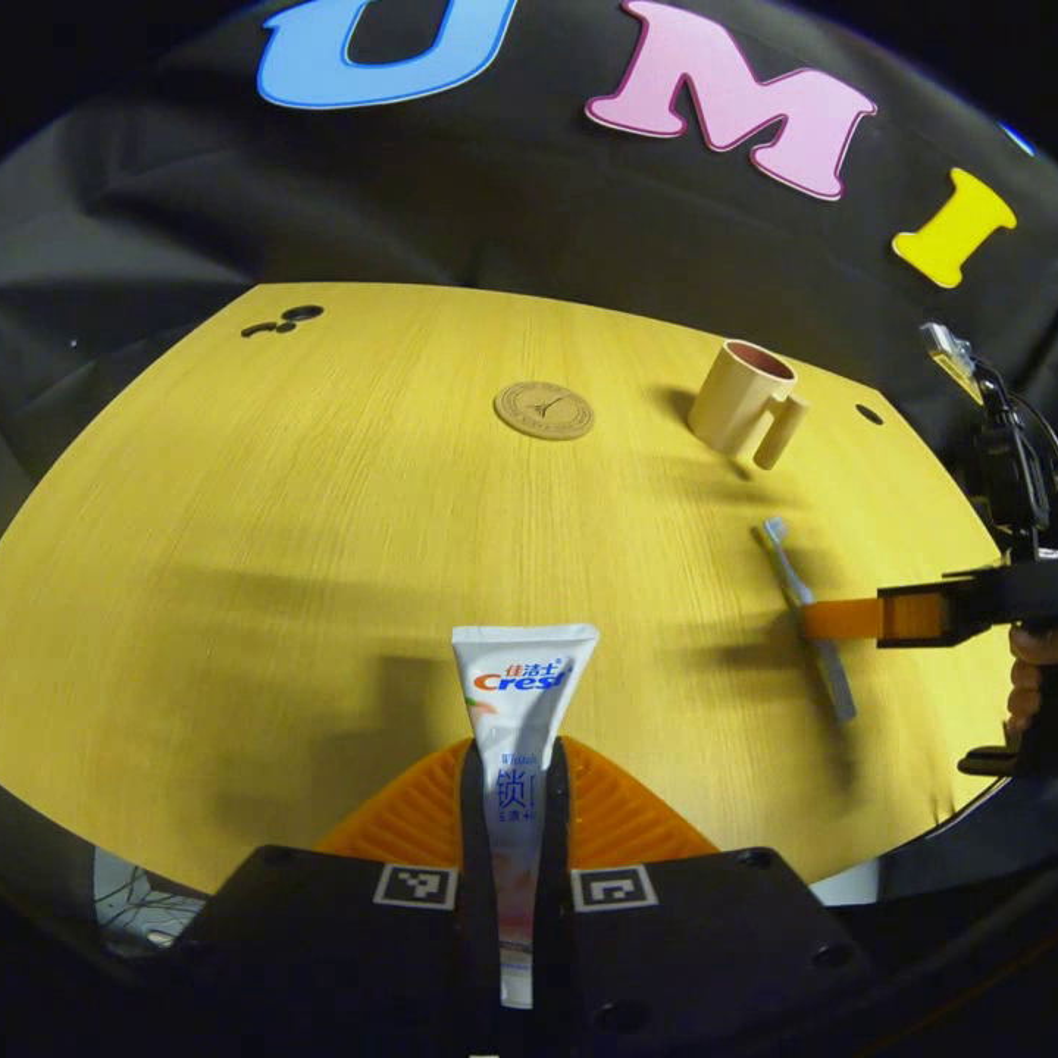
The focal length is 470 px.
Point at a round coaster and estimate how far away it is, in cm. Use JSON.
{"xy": [545, 409], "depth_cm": 41.1}
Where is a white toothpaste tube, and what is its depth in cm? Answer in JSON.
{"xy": [519, 663], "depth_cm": 12.7}
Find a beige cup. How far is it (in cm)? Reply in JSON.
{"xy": [748, 384], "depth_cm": 35.1}
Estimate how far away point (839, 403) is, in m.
0.585
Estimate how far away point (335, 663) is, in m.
0.225
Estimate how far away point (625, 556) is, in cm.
31.3
